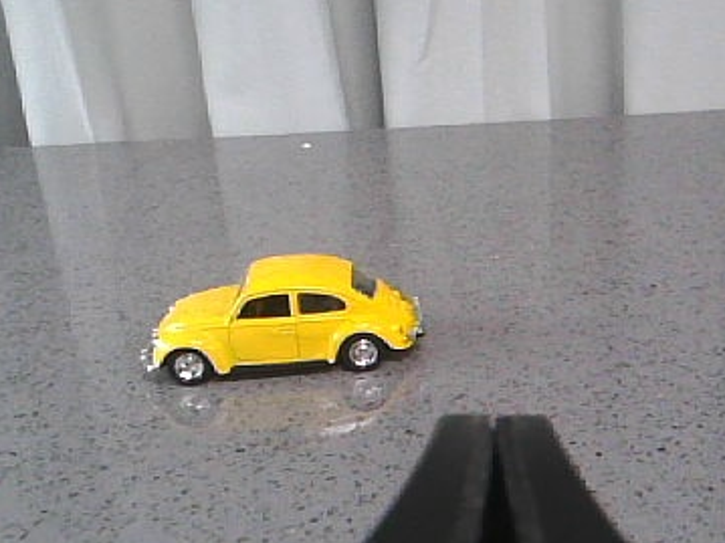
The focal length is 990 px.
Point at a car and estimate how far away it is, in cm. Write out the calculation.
Location: (299, 305)
Endpoints: (157, 326), (417, 305)
Span in pixels = sqrt((417 - 157)**2 + (326 - 305)**2) = 261 px
Real span ~ 10.5 cm
Depth = focal length * real span / span in pixels = 990 * 10.5 / 261 = 39.8 cm
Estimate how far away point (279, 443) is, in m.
0.358
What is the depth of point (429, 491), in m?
0.093
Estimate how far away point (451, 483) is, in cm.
9.4
